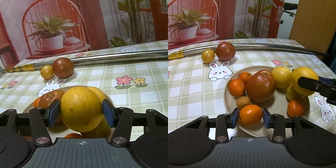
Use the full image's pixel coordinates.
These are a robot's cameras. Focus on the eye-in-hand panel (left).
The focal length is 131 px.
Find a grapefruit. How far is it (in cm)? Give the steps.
Position in the image: (81, 108)
Endpoints: (60, 109), (102, 109)
Apparent size = 102 - 60 = 42 px
Actual size ≈ 4.0 cm
Distance = focal length × actual size / apparent size = 131 × 4.0 / 42 = 12.5 cm
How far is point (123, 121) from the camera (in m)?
0.076
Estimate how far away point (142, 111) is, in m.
0.223
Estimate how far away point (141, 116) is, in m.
0.083
